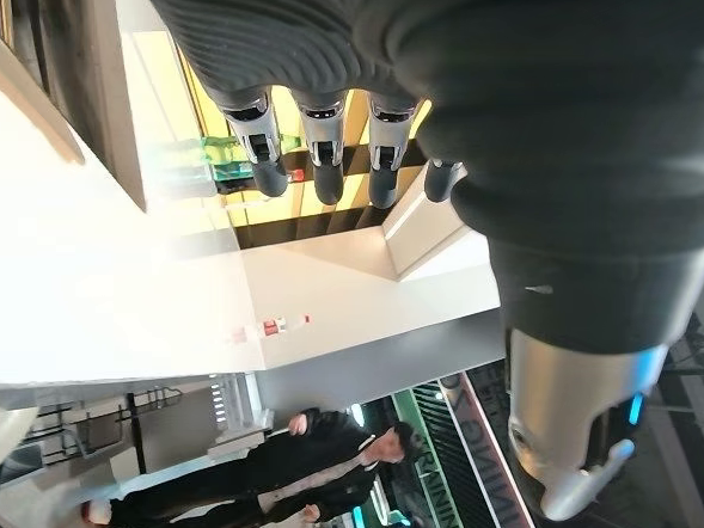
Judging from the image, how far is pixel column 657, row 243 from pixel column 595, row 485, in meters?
Roughly 0.059 m.

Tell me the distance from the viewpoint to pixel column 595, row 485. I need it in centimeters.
Close to 8.0 cm.

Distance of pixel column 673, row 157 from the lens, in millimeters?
Around 48 mm.

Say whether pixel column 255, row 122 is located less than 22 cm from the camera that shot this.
yes

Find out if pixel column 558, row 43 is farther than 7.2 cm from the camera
no

